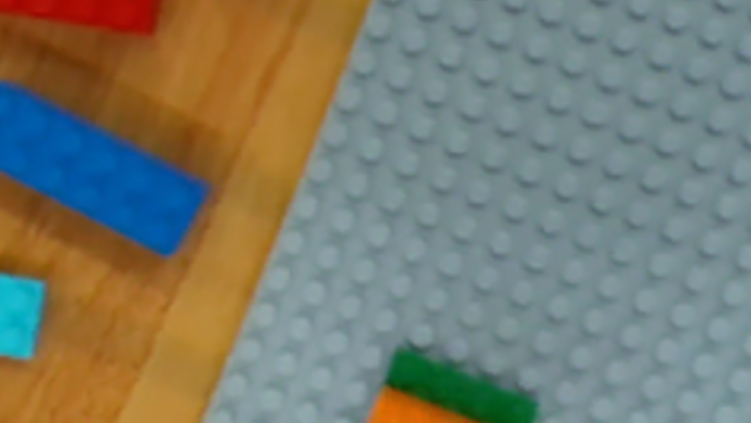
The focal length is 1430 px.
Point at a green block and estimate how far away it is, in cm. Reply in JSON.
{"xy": [431, 380], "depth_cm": 29.6}
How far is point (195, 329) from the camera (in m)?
0.301
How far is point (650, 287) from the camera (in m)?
0.296
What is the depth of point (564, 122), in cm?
29.5
